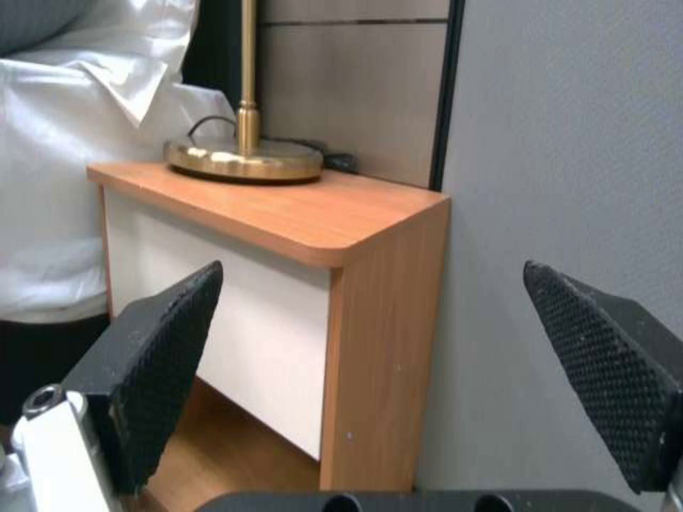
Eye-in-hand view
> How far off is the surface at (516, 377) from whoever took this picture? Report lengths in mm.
478
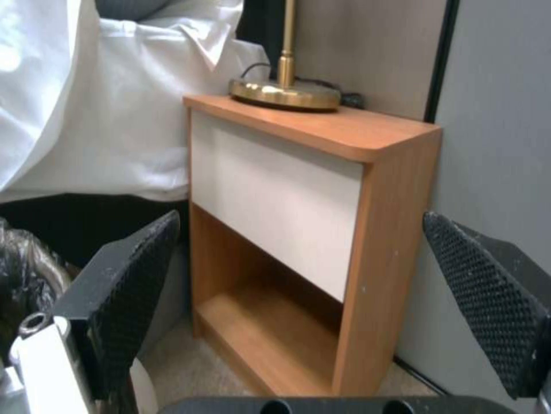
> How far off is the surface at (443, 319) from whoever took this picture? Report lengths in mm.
547
